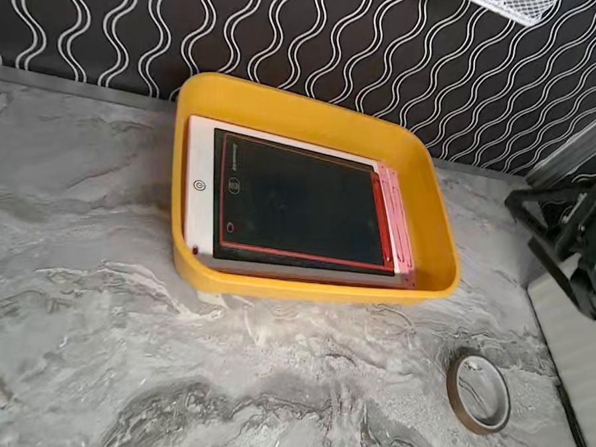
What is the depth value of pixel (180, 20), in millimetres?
497 millimetres
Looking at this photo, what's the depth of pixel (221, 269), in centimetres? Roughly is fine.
46 centimetres
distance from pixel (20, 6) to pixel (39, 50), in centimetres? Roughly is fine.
5 centimetres
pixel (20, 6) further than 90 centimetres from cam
nope
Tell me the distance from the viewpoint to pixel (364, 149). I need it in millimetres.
591 millimetres
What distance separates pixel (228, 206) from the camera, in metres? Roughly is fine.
0.48 metres
